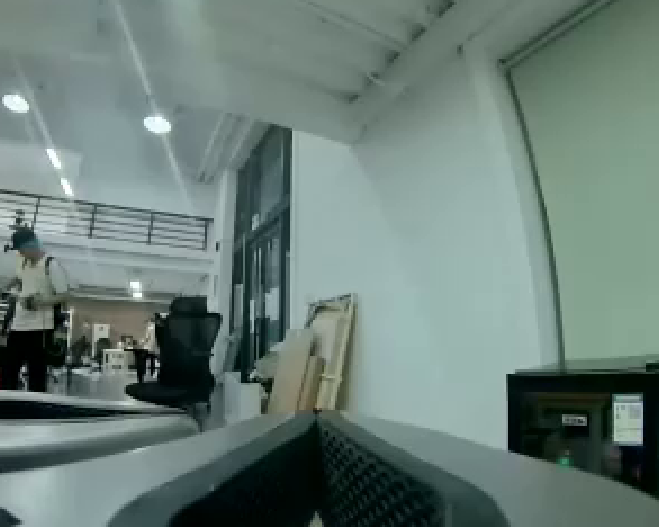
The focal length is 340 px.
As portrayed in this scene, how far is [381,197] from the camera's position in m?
2.33

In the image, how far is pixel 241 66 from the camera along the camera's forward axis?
81.88 inches

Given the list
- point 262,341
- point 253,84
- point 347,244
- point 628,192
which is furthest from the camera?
point 262,341

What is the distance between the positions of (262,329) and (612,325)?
4.51 metres

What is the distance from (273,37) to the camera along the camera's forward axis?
6.111ft

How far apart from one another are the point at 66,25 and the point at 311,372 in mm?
2860

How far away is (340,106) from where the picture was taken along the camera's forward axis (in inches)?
98.24

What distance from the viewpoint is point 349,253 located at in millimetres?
2595

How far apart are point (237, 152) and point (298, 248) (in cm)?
417.7

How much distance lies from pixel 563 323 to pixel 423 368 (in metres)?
0.79

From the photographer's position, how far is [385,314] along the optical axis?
7.122ft

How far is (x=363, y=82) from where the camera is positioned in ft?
7.60

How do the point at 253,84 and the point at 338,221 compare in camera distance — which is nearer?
the point at 253,84

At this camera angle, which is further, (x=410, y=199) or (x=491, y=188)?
(x=410, y=199)

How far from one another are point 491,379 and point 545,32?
1.80m

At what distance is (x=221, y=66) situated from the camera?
2016 millimetres

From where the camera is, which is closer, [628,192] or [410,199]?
[628,192]

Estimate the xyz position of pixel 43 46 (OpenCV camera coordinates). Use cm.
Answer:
(-170.5, -128.6, 143.1)

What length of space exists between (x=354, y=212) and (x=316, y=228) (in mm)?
590

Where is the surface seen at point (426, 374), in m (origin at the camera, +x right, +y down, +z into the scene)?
(0.542, 0.627, 1.826)

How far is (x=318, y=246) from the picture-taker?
3.04 m

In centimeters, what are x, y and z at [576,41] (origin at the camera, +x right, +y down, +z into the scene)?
(123.7, -108.9, 127.9)

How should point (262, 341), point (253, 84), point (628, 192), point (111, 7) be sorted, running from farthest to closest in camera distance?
point (262, 341), point (253, 84), point (111, 7), point (628, 192)
